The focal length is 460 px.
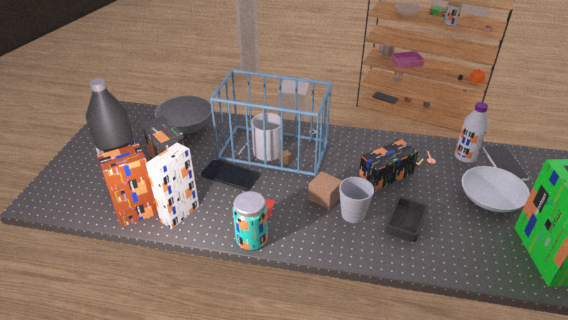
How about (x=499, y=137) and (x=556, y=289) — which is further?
(x=499, y=137)

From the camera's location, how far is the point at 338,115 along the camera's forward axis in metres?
2.88

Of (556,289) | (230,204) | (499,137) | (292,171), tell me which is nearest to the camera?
(556,289)

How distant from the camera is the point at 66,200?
1.15 metres

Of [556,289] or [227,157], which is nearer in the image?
[556,289]

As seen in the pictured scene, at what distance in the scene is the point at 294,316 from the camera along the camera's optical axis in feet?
5.88

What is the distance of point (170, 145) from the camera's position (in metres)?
1.07

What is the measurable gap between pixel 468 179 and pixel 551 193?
25.9cm

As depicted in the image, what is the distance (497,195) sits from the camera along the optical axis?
1.15 m

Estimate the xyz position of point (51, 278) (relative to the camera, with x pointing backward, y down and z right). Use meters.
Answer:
(-1.933, 0.499, -0.980)

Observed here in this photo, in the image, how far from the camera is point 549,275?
36.96 inches

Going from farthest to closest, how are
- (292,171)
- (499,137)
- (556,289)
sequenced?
(499,137) > (292,171) > (556,289)

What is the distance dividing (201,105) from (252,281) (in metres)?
0.85

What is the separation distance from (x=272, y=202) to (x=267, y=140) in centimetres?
18.1

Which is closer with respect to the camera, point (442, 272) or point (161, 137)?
point (442, 272)

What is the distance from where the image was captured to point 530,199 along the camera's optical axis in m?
1.00

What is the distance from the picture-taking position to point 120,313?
1803mm

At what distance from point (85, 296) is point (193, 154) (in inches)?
38.69

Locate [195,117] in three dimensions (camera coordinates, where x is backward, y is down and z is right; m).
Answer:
(-1.419, -0.133, -0.274)

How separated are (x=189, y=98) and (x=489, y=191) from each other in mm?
896

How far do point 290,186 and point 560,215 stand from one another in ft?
1.97

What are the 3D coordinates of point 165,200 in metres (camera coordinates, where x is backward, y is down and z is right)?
(-1.013, 0.090, -0.261)

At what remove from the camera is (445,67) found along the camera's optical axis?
271.6 cm
